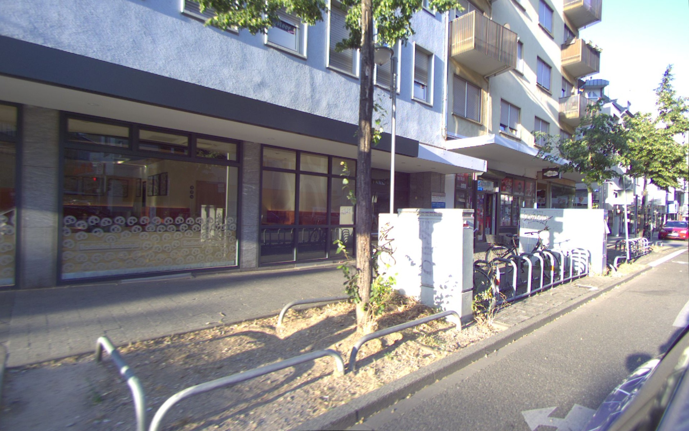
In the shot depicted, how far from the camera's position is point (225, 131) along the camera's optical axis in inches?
278

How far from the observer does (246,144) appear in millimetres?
7796

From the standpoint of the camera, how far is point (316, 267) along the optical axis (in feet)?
28.1

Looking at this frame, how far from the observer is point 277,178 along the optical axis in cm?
1343

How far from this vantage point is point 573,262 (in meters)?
9.39

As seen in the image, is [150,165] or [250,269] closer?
[250,269]

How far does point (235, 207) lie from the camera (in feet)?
26.3

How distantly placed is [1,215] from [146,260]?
2.12 meters

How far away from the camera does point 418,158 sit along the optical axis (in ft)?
32.9

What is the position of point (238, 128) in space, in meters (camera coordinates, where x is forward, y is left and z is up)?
(6.73, 1.92, 1.50)

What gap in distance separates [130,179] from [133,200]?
36.2 inches

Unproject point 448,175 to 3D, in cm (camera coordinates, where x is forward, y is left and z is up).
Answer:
(1319, -404, 126)

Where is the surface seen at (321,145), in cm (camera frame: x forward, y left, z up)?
(813, 41, 145)

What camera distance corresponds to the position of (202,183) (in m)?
11.9

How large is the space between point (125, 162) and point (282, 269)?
9.32 meters

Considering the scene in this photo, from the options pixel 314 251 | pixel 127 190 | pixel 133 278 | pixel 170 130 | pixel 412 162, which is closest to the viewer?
pixel 133 278

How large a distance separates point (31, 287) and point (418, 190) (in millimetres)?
10733

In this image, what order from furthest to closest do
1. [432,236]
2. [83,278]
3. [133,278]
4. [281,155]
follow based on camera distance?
[281,155] > [133,278] > [83,278] > [432,236]

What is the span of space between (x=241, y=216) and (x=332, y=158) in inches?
162

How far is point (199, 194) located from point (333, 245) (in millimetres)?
5285

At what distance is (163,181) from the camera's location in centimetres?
1164

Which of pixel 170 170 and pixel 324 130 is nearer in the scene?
pixel 324 130

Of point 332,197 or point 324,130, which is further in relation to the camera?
point 332,197
